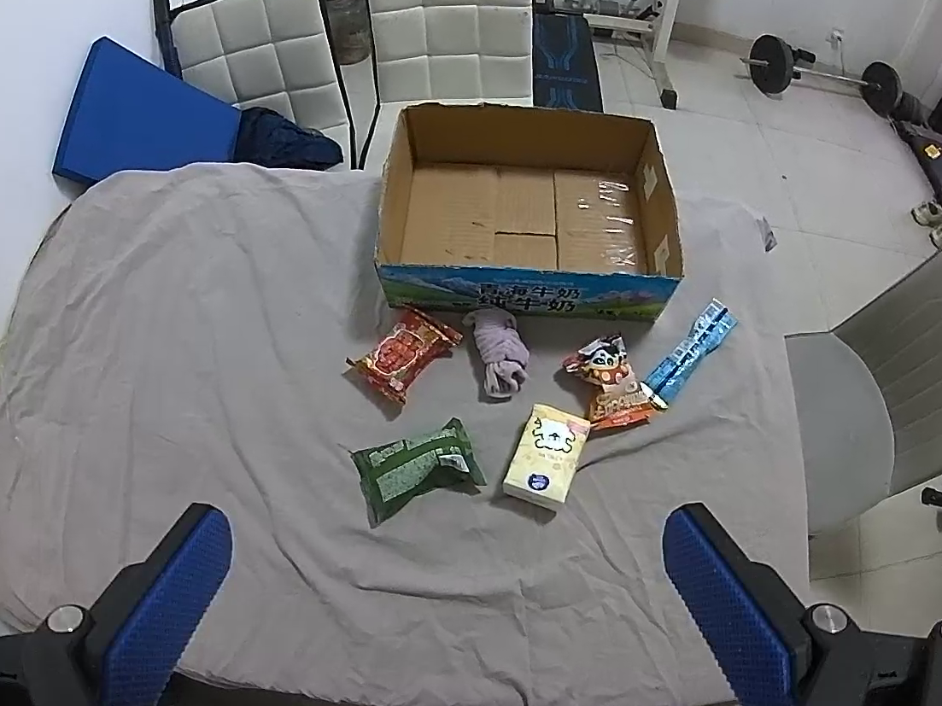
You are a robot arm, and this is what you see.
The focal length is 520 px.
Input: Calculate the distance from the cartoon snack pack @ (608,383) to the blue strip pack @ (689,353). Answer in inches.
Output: 4.7 in
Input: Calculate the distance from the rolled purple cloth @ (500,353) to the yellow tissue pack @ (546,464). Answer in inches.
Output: 5.1 in
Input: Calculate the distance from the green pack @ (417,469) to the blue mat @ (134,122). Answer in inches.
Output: 33.7 in
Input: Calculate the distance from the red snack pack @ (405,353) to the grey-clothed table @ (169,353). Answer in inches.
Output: 12.2 in
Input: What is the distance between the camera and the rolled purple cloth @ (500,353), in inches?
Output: 21.7 in
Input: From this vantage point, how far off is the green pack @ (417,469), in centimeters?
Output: 51.4 cm
